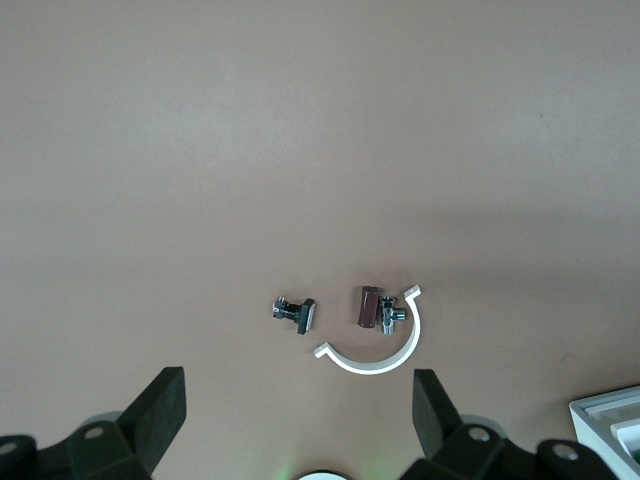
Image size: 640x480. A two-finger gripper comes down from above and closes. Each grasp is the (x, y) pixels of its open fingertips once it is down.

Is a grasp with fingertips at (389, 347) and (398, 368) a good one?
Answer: Yes

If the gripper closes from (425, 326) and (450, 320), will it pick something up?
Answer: No

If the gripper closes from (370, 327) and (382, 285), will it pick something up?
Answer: Yes

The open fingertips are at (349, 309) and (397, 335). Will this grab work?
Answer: Yes

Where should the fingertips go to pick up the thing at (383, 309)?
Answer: [[367, 330], [389, 286]]

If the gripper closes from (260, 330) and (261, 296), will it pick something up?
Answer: No

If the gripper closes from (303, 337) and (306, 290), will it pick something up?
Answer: Yes

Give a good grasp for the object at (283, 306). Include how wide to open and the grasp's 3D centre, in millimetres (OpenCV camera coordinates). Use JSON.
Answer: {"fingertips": [[294, 298], [294, 332]], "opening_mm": 59, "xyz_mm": [-46, 116, 629]}

